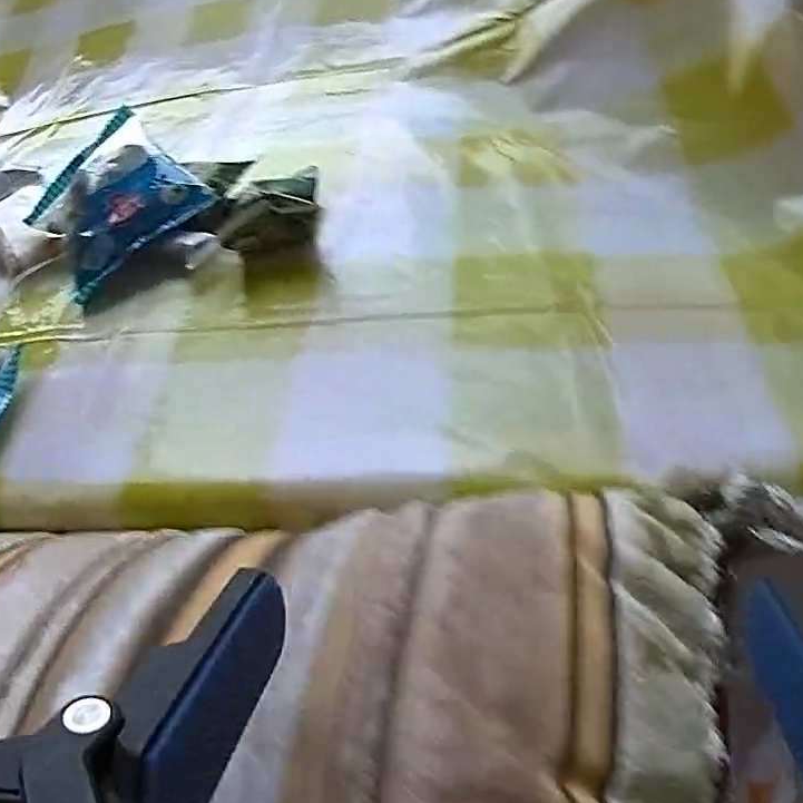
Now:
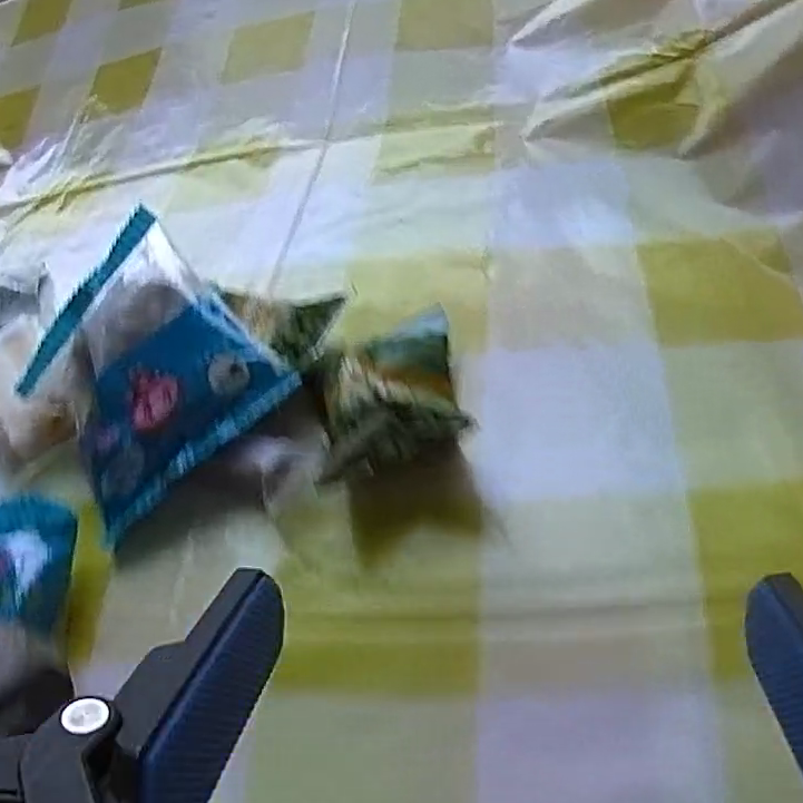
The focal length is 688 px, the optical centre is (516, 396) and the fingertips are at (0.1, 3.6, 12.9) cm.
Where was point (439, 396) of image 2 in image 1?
[304, 198]
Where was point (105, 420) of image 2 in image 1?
[89, 223]
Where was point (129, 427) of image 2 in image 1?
[105, 225]
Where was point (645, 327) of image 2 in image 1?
[453, 178]
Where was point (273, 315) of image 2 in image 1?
[207, 170]
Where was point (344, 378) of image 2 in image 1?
[245, 190]
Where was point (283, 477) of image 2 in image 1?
[200, 250]
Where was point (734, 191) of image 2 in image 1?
[537, 102]
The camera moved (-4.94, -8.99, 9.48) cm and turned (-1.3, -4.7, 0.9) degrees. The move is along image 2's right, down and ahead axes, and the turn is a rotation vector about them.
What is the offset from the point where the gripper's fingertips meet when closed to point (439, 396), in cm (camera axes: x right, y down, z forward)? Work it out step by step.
Match in image 1: (304, 198)
Lens distortion: too large to triangulate
Estimated depth ≈ 19.4 cm
Right of the camera = (x - centre x) × depth / focal length = (439 - 516) × 19.4 / 688 = -2.2 cm
Down from the camera = (y - centre y) × depth / focal length = (396 - 396) × 19.4 / 688 = 0.0 cm
From the fingertips = (right, down, depth) - fingertips = (-2.2, 0.0, 19.4) - (0.1, 3.6, 12.9) = (-2.3, -3.6, 6.5) cm
Between the fingers? no
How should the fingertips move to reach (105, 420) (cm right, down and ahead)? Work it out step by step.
Match in image 1: (89, 223)
Lens distortion: too large to triangulate
Estimated depth ≈ 18.0 cm
Right of the camera ≈ -12.3 cm
Down from the camera ≈ 0.7 cm
From the fingertips = (right, down, depth) - fingertips = (-12.3, 0.7, 18.0) - (0.1, 3.6, 12.9) = (-12.4, -2.9, 5.1) cm
Between the fingers? no
